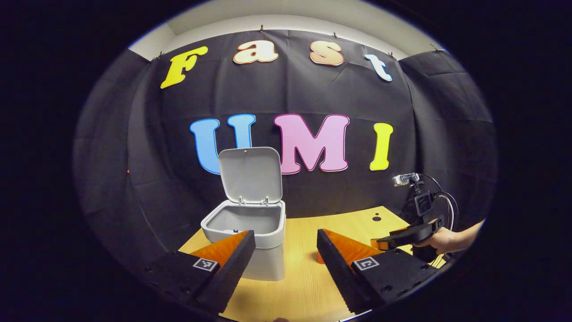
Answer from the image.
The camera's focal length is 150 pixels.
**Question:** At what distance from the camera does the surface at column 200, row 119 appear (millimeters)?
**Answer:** Roughly 579 mm from the viewpoint.

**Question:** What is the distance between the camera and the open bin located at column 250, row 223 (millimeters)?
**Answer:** That's 482 mm.

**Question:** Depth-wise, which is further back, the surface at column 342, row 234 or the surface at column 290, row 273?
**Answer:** The surface at column 342, row 234 is the more distant one.

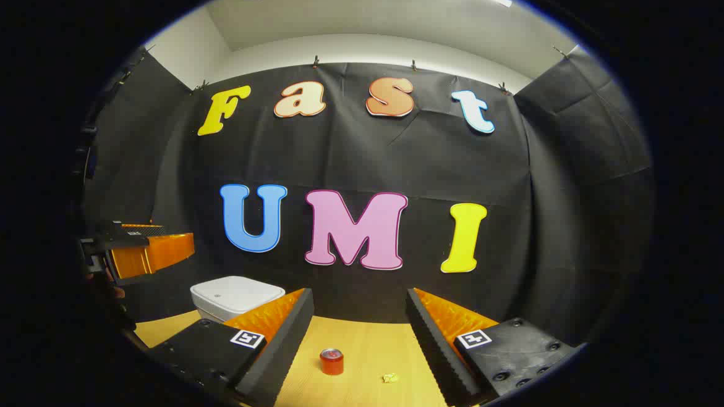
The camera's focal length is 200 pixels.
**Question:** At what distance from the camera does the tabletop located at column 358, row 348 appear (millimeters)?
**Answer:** Roughly 536 mm from the viewpoint.

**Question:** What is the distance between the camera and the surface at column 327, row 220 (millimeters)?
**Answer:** That's 670 mm.

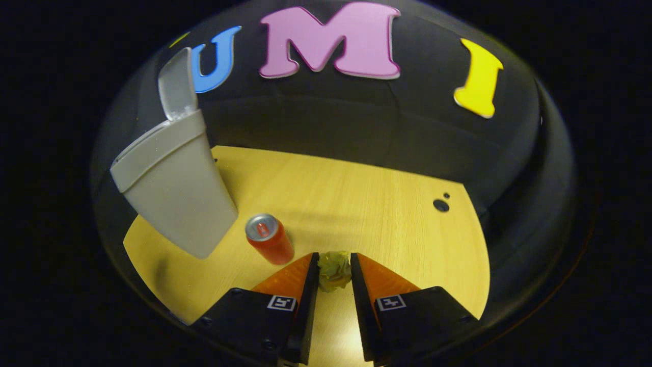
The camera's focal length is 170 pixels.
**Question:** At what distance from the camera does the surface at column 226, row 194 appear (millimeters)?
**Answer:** Roughly 323 mm from the viewpoint.

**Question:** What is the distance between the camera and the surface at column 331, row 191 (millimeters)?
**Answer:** That's 464 mm.

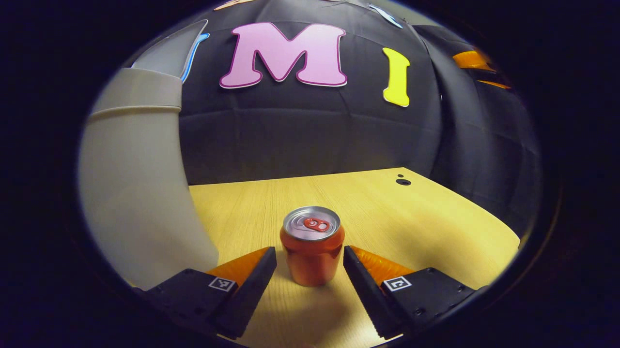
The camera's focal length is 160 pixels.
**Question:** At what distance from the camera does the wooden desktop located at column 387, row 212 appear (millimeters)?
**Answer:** Roughly 331 mm from the viewpoint.

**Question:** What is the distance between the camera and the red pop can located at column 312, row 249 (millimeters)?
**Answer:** That's 122 mm.

